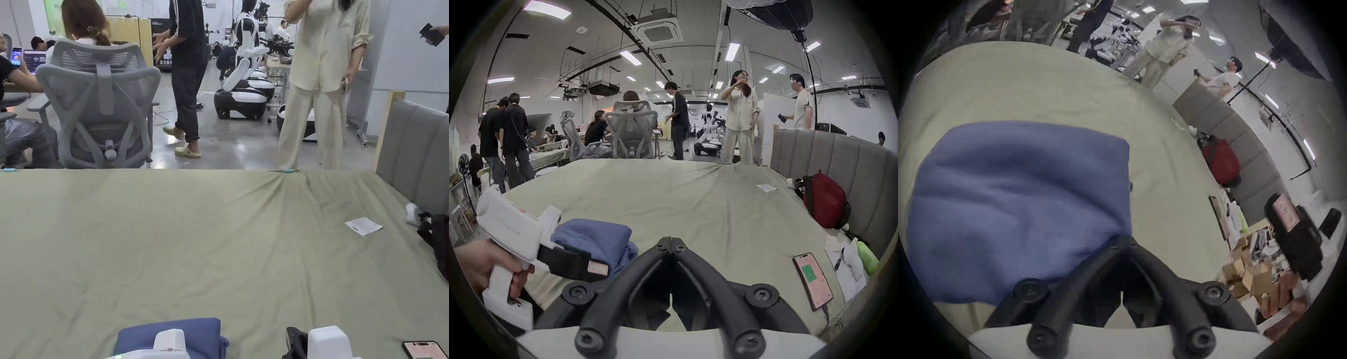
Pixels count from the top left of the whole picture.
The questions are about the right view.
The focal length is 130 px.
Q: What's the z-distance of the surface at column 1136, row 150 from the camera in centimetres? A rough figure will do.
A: 27
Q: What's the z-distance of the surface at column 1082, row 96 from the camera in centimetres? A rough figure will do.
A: 27
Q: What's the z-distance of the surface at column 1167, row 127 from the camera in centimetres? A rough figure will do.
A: 51
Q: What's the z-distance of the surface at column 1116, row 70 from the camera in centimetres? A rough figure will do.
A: 216
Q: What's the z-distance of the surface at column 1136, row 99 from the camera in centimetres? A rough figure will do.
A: 49
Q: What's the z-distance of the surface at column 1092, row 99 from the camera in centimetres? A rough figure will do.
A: 28
